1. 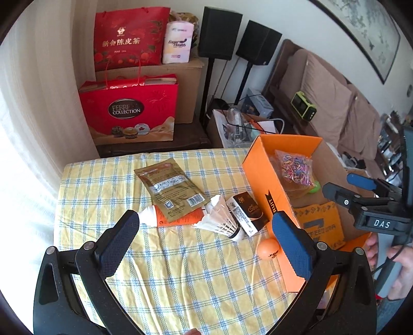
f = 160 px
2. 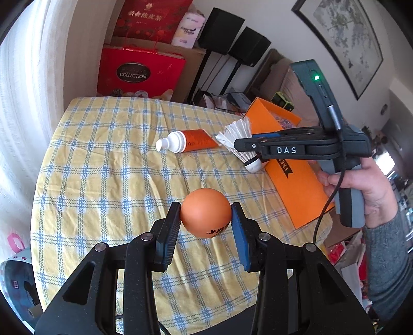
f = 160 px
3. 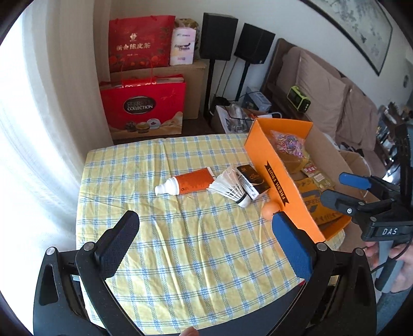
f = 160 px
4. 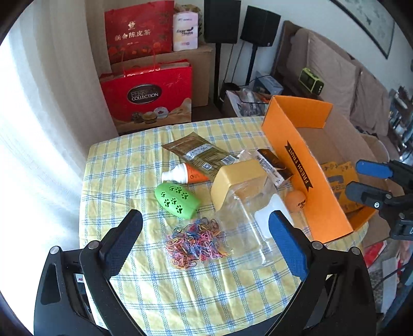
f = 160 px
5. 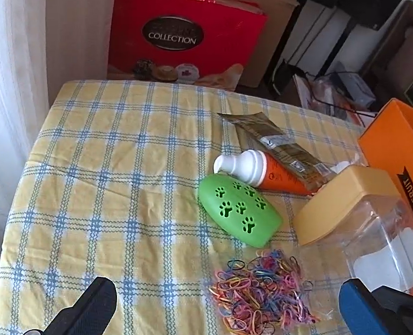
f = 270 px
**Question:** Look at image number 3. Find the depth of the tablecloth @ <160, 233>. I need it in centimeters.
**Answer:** 24.5

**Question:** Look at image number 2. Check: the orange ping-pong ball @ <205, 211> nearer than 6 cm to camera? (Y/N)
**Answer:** N

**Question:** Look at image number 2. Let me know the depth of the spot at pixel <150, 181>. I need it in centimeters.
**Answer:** 19.7

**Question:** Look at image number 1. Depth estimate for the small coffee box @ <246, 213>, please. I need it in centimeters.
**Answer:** 23.5

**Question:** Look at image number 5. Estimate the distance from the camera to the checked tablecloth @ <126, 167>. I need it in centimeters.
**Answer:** 22.8

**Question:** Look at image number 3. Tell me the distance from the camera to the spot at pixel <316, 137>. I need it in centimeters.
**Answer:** 40.4

